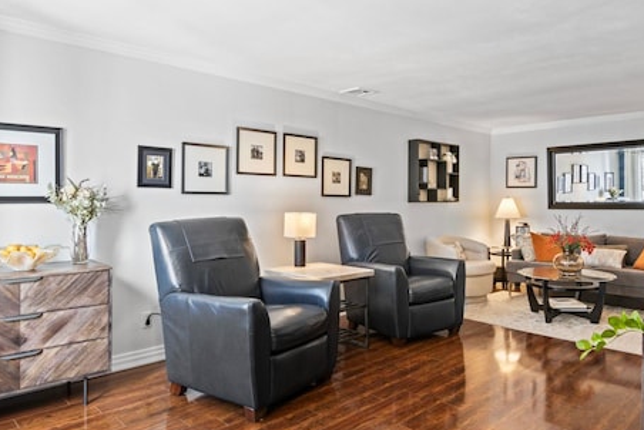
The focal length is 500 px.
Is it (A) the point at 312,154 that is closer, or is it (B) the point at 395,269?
(B) the point at 395,269

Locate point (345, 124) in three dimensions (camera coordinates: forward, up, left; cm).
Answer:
(527, 97, -26)

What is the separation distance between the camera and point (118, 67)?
12.1ft

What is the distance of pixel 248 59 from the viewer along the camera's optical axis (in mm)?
3994

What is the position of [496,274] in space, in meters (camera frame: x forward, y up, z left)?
(6.77, -0.82, -2.43)

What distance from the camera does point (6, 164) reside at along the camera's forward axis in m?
3.25

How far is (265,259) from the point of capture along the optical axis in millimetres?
4581

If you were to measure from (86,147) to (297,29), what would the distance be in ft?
5.49

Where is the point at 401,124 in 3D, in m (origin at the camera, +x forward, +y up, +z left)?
(5.91, 1.09, -0.96)

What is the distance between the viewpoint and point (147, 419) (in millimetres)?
2886

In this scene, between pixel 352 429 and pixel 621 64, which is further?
pixel 621 64

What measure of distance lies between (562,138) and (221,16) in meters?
5.25

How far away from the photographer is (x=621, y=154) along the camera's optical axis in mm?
6062

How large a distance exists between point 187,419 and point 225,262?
106 cm

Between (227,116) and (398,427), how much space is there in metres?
2.84

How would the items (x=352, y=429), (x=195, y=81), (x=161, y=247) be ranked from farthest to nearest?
(x=195, y=81) > (x=161, y=247) > (x=352, y=429)

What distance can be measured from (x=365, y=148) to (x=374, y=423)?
3.33m

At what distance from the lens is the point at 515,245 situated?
6.84 meters

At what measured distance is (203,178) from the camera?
4.14 m

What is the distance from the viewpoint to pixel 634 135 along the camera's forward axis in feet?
19.4

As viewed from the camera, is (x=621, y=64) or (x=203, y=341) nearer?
(x=203, y=341)

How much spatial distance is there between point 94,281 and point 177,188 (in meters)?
1.12

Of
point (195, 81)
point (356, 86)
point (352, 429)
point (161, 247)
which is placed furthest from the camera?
point (356, 86)
